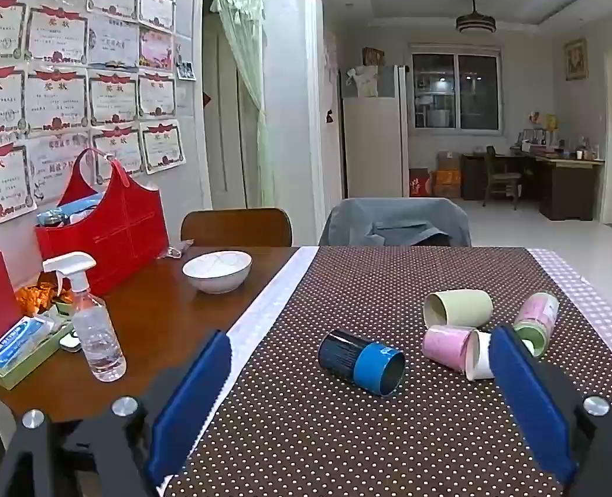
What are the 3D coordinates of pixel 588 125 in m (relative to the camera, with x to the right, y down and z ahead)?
(3.402, -1.503, 3.211)

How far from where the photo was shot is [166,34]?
1307 mm

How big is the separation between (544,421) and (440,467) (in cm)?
32.6

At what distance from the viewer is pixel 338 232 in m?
1.270

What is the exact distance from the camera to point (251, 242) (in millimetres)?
1258

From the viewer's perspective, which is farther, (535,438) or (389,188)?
(389,188)

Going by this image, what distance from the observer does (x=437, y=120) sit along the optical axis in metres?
4.722

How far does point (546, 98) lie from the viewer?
13.393 ft

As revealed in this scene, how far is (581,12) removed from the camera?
8.258 ft

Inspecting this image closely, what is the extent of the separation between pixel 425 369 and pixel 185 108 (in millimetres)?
1539

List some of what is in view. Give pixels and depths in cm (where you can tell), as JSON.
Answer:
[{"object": "tabletop", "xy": [150, 305], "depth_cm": 77.4}, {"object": "blue cup", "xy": [362, 362], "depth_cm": 45.1}, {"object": "green tray", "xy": [13, 361]}, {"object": "cream cup", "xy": [458, 308], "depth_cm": 53.7}, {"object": "white bowl", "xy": [218, 271]}, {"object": "pink cup", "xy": [447, 348], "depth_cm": 46.7}]

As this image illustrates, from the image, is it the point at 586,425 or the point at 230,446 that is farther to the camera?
the point at 230,446

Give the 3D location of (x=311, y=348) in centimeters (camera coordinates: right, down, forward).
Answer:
(0.6, 16.6, 58.7)

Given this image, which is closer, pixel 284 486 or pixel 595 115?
pixel 284 486

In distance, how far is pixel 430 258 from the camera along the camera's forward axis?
2.971 feet

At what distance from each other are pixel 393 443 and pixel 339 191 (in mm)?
3486

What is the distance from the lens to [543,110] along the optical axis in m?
4.178

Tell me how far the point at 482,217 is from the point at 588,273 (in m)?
1.722
